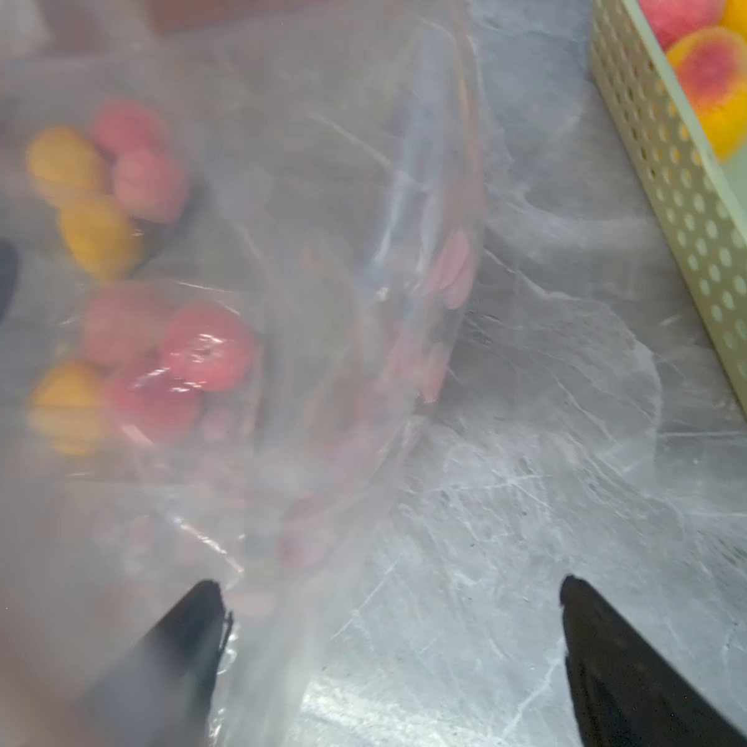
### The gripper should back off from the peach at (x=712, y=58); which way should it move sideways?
Left

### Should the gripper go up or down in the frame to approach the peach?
Up

